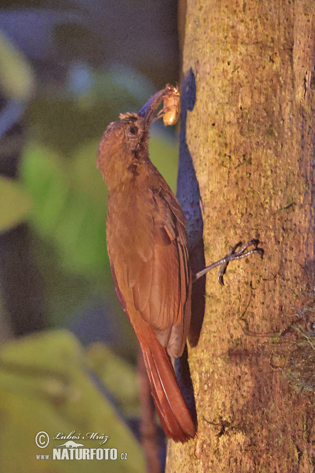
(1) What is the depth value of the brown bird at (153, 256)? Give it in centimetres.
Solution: 29 cm
